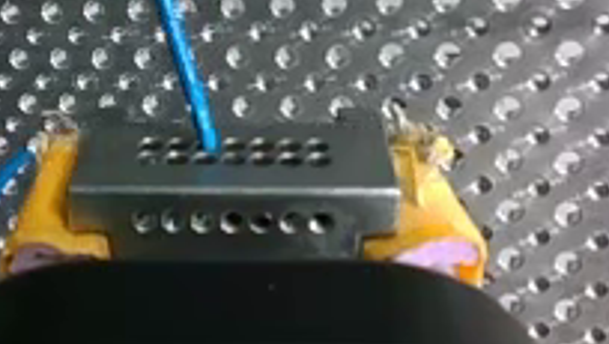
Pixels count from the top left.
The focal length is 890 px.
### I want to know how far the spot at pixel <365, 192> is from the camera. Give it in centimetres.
11.7 cm

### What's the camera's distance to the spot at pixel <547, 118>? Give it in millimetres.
324 mm

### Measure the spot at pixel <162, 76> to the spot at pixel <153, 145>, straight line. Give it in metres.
0.236 m

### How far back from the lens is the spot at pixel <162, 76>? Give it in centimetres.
35.6 cm

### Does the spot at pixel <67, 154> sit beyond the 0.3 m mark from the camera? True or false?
False

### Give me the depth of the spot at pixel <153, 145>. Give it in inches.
4.9 in

